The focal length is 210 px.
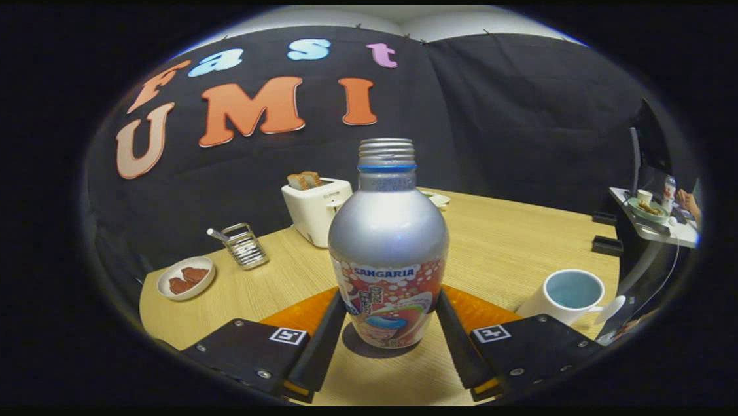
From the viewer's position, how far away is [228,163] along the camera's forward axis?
1.592ft

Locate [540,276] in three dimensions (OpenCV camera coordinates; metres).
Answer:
(0.255, 0.117, 0.229)

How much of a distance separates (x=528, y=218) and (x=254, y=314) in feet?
1.961

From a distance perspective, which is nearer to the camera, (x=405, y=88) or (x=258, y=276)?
(x=258, y=276)

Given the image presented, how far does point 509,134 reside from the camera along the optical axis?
0.595 m

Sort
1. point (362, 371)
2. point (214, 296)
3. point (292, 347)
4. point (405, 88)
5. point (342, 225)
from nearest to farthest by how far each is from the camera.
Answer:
point (292, 347), point (342, 225), point (362, 371), point (214, 296), point (405, 88)

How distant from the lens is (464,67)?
0.591 m

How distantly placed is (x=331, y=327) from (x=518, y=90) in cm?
85.9

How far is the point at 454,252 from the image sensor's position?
34.6 cm

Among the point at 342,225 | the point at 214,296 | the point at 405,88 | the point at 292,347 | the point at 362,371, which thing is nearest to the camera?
the point at 292,347

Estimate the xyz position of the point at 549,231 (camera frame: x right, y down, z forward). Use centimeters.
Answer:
(37.5, 5.3, 32.8)

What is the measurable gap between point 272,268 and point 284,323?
36.6 centimetres

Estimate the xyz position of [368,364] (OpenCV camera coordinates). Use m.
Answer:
(-0.005, 0.195, 0.173)

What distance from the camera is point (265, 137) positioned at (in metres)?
0.517

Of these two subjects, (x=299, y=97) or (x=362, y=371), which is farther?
(x=299, y=97)

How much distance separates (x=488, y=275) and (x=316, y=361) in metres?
0.287

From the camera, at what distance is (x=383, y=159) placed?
0.094 metres

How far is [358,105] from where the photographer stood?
0.620 meters

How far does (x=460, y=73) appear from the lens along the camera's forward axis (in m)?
0.615

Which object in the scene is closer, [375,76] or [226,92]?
[226,92]

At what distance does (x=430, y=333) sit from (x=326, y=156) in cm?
58.7

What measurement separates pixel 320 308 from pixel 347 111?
25.73 inches

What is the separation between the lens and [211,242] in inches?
19.98
